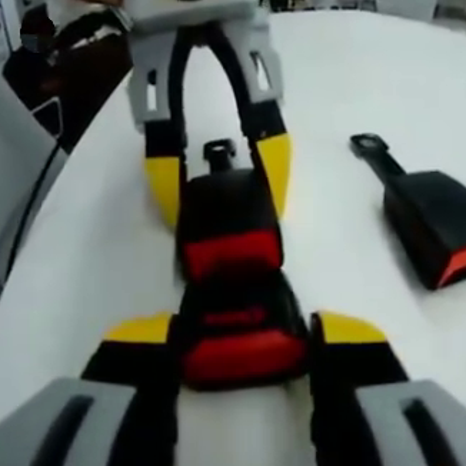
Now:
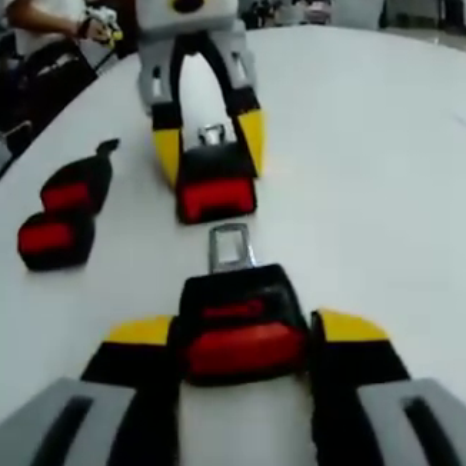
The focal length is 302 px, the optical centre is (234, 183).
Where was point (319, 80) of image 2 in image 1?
[429, 80]
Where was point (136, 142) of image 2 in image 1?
hidden
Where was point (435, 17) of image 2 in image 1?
[464, 8]
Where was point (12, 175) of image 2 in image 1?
[70, 176]
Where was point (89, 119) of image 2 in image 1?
hidden
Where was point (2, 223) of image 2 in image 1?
[81, 266]
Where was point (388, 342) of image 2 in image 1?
on the gripper
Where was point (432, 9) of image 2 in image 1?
out of view
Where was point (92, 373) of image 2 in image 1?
on the gripper
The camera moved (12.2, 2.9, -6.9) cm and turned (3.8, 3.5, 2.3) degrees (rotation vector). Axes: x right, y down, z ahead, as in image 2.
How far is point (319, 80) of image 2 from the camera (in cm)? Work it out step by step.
Same point in image 1: (429, 80)
Lens distortion: too large to triangulate
Depth by eye ~ 45.4 cm
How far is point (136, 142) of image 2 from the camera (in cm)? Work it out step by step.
Same point in image 1: hidden, so can't triangulate
Depth by eye ~ 33.4 cm
